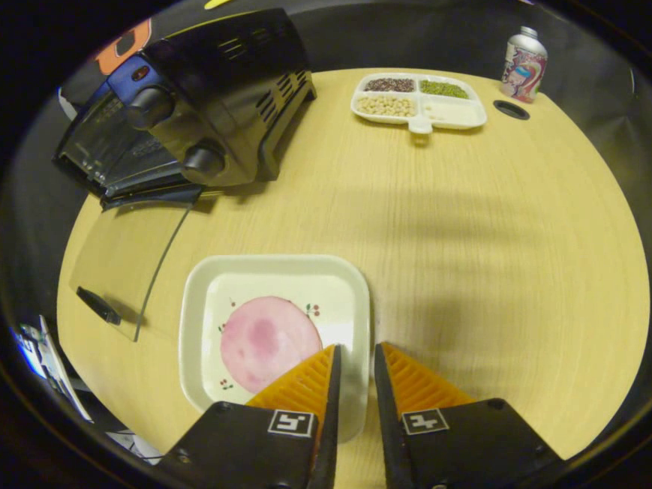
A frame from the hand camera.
Q: Depth reading at the table at <470, 227>?
A: 6.1 in
Q: When you look at this picture and think about how far things are from the camera, which would you say is nearer, the spot at <518, 157> or the pink food slice at <259, 343>?
A: The pink food slice at <259, 343>
Q: Depth check: which is nearer the camera, the spot at <437, 328> or the spot at <204, 325>?
A: The spot at <437, 328>
